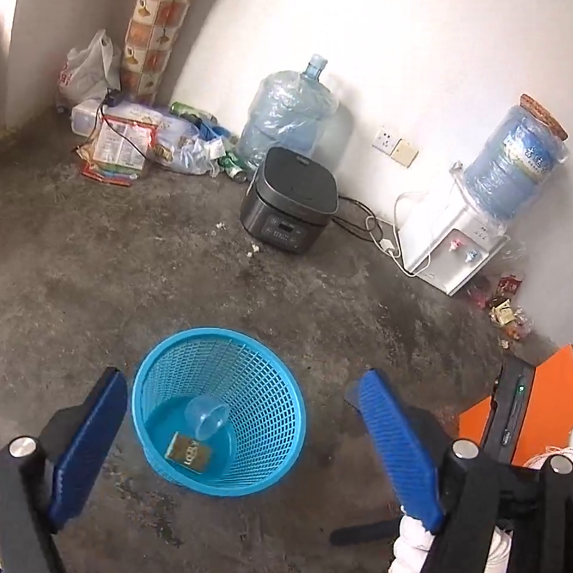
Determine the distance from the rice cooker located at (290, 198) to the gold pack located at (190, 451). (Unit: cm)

Straight line: 63.7 centimetres.

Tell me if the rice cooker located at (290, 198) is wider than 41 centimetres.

no

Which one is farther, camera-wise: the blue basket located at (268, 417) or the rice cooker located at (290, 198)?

The rice cooker, I'd say.

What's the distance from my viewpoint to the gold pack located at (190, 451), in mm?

Roughly 592 millimetres.

